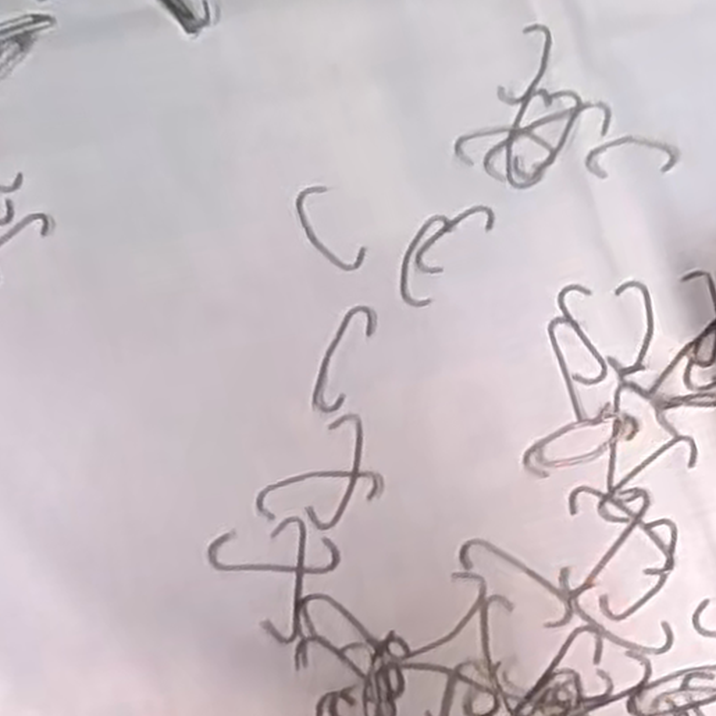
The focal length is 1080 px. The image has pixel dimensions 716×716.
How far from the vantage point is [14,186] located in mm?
416

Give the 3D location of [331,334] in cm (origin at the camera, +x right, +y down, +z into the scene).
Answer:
(-0.9, -0.8, 38.5)

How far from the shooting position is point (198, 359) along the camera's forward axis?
387 mm

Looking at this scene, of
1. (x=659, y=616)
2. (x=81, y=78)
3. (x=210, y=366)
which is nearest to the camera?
(x=659, y=616)

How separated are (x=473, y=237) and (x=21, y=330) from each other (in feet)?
0.544

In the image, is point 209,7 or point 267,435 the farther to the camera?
point 209,7

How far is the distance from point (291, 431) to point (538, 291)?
0.333 ft

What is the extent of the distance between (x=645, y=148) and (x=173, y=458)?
0.677 ft

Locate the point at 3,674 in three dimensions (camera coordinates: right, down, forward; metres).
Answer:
(-0.115, 0.103, 0.351)

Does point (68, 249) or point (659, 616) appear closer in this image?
point (659, 616)

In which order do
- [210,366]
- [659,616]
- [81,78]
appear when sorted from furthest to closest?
[81,78] → [210,366] → [659,616]

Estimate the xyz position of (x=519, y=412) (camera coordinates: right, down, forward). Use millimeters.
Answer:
(56, 19, 372)

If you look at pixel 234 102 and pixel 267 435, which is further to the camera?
pixel 234 102

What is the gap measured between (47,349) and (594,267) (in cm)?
19.7

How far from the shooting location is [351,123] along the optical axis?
41.4 centimetres

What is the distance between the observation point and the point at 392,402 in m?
0.376

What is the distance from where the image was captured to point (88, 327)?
1.289 feet

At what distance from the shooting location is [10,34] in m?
0.436

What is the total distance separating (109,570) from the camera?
0.361 m

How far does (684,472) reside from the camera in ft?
1.175

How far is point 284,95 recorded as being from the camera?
0.419m

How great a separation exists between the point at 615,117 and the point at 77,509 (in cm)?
24.1

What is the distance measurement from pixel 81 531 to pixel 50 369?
60 mm
